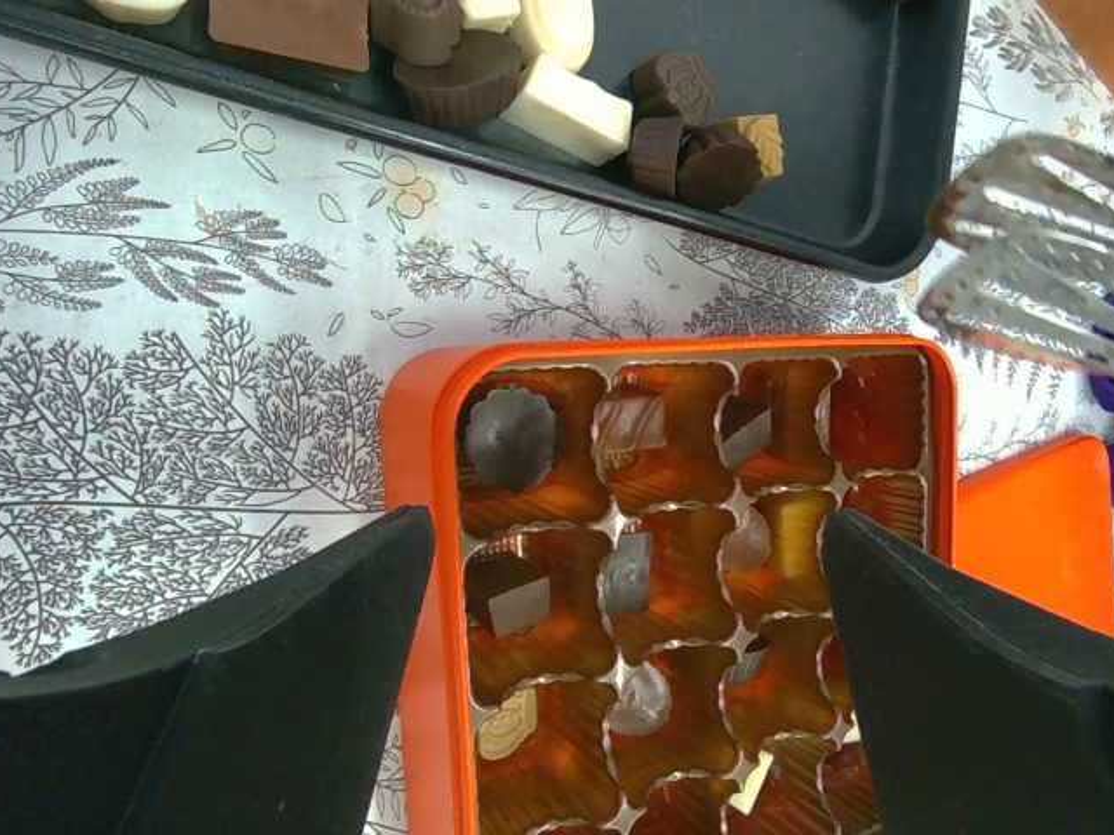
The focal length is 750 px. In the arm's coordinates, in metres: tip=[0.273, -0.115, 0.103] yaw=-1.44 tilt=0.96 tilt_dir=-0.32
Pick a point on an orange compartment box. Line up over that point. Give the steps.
Orange compartment box: pixel (545, 752)
Going straight down, the gripper lands at: (490, 479)
Offset right in the image ≈ 0.021 m
Offset up in the image ≈ -0.088 m
Image right, in the arm's axes = (cos(yaw), sin(yaw)) = (cos(-1.44), sin(-1.44)) = (0.130, -0.991)
Image up, in the arm's axes = (-sin(yaw), cos(yaw)) = (0.991, 0.130)
Move = offset right × image right + offset up × image up = 0.021 × (0.130, -0.991) + (-0.088) × (0.991, 0.130) = (-0.084, -0.032) m
Goal = tip + move = (0.273, -0.115) + (-0.084, -0.032) = (0.189, -0.147) m
Distance to move = √((-0.084)² + (-0.032)²) = 0.090 m
Lined up before the move (within 0.02 m)? 0.090 ≥ 0.02, so no
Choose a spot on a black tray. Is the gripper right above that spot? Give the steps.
Black tray: pixel (848, 65)
Going straight down, the gripper lands at: (490, 479)
Offset right in the image ≈ 0.156 m
Offset up in the image ≈ 0.158 m
Image right, in the arm's axes = (cos(yaw), sin(yaw)) = (cos(-1.44), sin(-1.44)) = (0.130, -0.991)
Image up, in the arm's axes = (-sin(yaw), cos(yaw)) = (0.991, 0.130)
Move = offset right × image right + offset up × image up = 0.156 × (0.130, -0.991) + 0.158 × (0.991, 0.130) = (0.177, -0.134) m
Goal = tip + move = (0.273, -0.115) + (0.177, -0.134) = (0.450, -0.249) m
Distance to move = √(0.177² + (-0.134)²) = 0.222 m
Lined up (within 0.02 m)? 0.222 ≥ 0.02, so no
